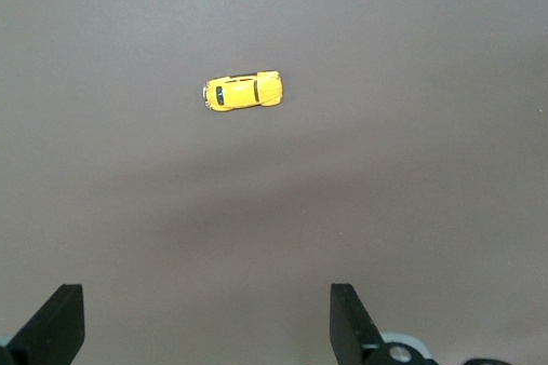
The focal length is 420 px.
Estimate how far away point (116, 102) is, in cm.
60.1
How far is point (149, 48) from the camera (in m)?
0.587
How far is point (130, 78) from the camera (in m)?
0.595
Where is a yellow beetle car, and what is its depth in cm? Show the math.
Location: (239, 91)
Opposite edges: (203, 96), (281, 86)
Apparent size = √((281 − 203)² + (96 − 86)²) = 79 px
True size ≈ 10.9 cm
Distance from the camera = focal length × true size / apparent size = 420 × 10.9 / 79 = 57.9 cm
